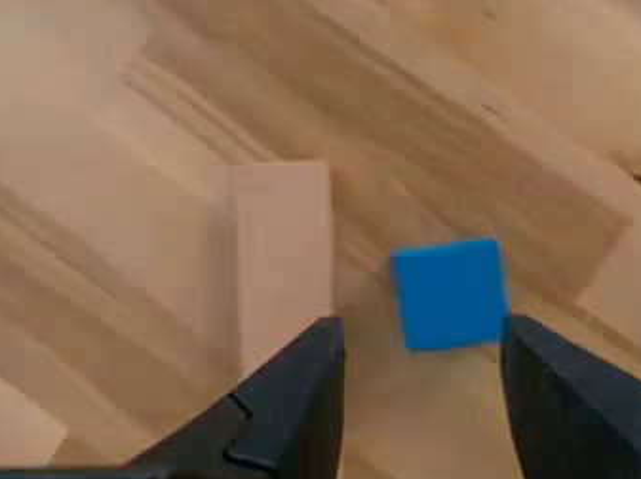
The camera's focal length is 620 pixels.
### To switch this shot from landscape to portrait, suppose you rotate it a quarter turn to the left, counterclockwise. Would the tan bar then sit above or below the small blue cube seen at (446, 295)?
below

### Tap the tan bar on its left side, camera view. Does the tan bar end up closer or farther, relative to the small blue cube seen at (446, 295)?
closer

